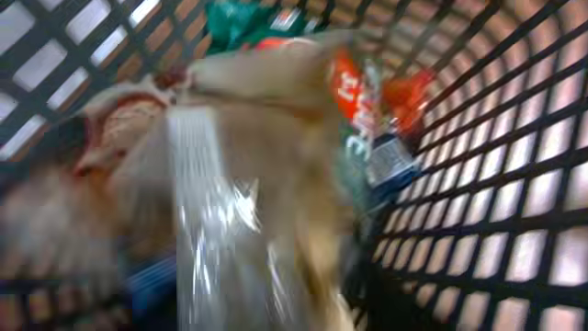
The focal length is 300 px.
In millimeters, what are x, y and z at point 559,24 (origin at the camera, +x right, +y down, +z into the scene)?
(175, -94, 195)

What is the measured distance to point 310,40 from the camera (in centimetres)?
26.0

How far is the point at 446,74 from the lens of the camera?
302mm

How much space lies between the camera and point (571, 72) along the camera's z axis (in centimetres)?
16.9

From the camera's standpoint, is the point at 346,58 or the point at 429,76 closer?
the point at 346,58

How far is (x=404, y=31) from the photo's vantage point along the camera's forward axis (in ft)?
1.002

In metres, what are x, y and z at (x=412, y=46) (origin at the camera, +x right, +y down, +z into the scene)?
(0.122, -0.125, 0.310)

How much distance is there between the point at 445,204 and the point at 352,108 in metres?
0.098

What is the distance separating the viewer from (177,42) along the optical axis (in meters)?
0.239

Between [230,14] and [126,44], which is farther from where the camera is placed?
[230,14]

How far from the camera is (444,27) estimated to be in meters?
0.278

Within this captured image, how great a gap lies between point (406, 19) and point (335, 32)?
7.5 cm

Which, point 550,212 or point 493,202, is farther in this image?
point 493,202

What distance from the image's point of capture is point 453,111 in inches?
10.91

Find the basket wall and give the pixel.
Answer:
[514,138]

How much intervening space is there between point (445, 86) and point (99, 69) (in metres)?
0.303

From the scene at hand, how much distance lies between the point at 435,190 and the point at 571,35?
12.8cm

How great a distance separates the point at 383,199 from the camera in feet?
0.912
